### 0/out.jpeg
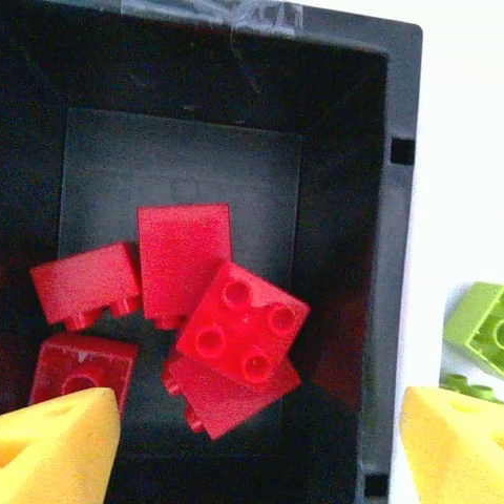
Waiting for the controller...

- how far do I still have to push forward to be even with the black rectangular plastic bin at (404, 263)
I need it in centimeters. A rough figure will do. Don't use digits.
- three centimetres
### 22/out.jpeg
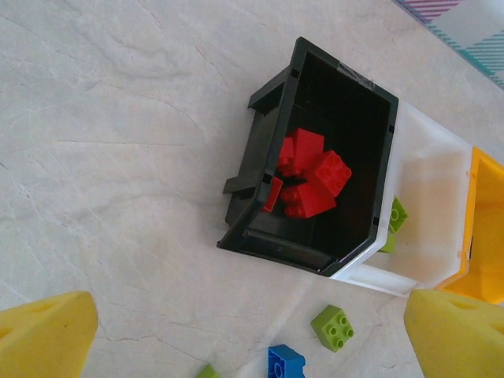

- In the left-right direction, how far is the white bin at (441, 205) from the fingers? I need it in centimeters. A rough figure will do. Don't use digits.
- right by twenty-one centimetres
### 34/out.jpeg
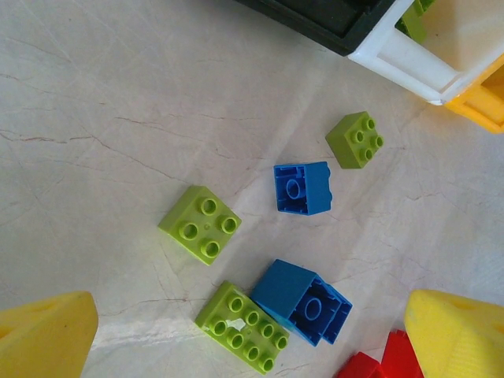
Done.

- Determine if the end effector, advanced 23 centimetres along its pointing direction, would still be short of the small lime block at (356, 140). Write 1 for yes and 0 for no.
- 0
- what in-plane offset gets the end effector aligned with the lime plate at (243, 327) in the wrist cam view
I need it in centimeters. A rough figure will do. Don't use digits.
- left by zero centimetres, then down by nine centimetres
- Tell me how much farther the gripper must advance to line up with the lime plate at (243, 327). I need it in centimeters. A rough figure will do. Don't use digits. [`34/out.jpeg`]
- seven centimetres
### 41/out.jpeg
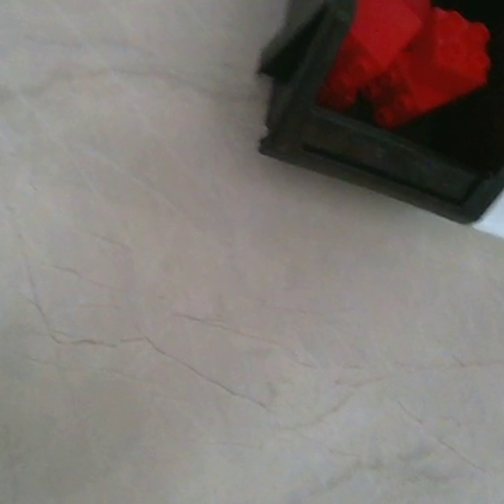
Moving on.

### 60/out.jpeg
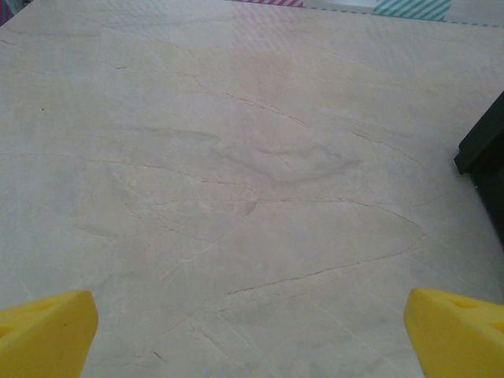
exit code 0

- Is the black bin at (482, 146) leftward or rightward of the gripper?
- right
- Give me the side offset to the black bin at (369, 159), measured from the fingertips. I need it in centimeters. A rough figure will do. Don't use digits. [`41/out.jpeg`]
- right by five centimetres
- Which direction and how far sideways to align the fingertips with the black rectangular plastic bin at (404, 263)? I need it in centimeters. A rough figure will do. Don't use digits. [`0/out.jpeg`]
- right by four centimetres
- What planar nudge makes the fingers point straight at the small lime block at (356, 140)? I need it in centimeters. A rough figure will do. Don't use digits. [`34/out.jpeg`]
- right by eight centimetres, then up by one centimetre
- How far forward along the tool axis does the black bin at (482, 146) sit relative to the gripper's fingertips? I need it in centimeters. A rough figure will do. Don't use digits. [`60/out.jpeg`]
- eleven centimetres
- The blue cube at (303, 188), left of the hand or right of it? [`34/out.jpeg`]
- right
